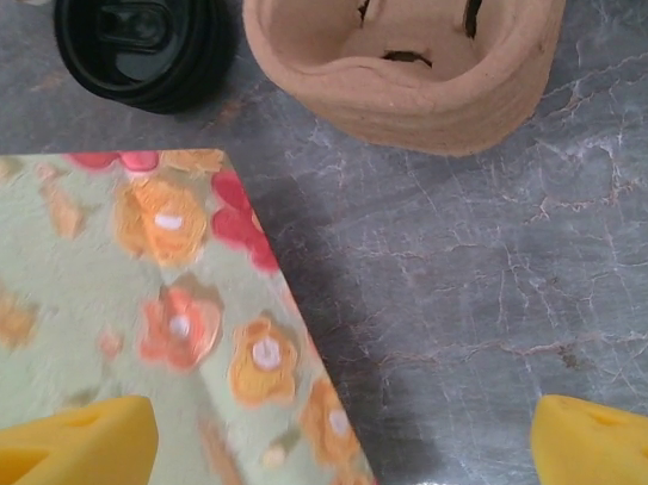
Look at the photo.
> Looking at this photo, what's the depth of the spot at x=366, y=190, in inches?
about 10.2 inches
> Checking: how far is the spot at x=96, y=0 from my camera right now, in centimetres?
about 26.9 centimetres
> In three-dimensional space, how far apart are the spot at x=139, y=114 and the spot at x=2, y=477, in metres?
about 0.291 metres
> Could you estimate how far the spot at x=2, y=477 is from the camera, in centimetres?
about 7.3 centimetres
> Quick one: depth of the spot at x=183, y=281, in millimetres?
about 187 millimetres
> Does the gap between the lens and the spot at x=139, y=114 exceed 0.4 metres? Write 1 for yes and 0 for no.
0
